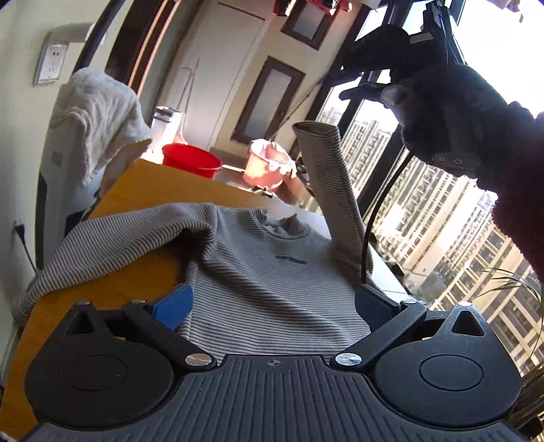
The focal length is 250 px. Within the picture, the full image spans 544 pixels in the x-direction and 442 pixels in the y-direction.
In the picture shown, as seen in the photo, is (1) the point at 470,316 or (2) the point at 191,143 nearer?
(1) the point at 470,316

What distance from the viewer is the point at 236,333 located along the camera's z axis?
8.99 inches

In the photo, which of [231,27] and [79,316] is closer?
[79,316]

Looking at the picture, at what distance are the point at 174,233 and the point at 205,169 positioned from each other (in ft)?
3.104

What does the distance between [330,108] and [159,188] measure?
2.361 meters

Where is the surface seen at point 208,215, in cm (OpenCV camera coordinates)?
(-8.6, -1.2, 33.4)

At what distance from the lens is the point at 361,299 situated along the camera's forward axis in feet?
0.415

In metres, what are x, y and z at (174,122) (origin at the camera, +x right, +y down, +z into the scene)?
(-0.787, -0.816, 1.824)

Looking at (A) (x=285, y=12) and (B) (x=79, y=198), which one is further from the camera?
(A) (x=285, y=12)

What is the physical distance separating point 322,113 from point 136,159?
7.844ft

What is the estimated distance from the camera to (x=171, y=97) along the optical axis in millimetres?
2053

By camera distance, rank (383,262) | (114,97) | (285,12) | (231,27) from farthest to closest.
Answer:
1. (231,27)
2. (285,12)
3. (383,262)
4. (114,97)

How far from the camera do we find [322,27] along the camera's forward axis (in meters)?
2.039

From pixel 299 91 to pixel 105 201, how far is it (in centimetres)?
254.3

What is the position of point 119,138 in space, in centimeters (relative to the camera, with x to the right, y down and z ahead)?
(-25.1, -14.1, 34.5)

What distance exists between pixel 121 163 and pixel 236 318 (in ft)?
1.308

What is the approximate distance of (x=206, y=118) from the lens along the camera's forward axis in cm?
229.9

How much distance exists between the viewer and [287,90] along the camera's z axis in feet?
7.810

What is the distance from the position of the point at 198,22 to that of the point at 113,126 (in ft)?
7.489

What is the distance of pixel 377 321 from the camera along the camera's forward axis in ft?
0.351

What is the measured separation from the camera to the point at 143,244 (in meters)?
0.256

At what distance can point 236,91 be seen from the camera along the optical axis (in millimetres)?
2250

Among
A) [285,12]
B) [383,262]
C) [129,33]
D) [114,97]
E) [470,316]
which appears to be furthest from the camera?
[285,12]
